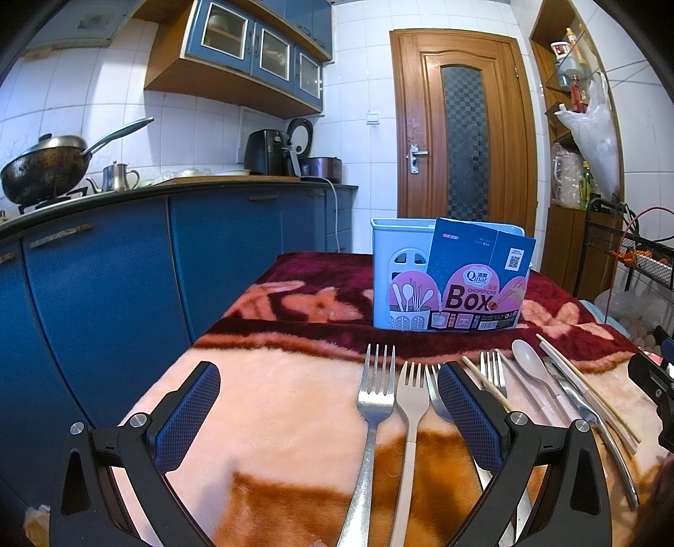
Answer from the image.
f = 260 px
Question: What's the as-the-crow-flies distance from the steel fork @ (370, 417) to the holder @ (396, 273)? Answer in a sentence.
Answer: It comes to 14.3 cm.

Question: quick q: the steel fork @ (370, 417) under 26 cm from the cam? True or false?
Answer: true

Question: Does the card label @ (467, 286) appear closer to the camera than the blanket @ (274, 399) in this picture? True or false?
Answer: false

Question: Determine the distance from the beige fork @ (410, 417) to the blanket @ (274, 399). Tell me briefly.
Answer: Best guess: 9.8 cm.

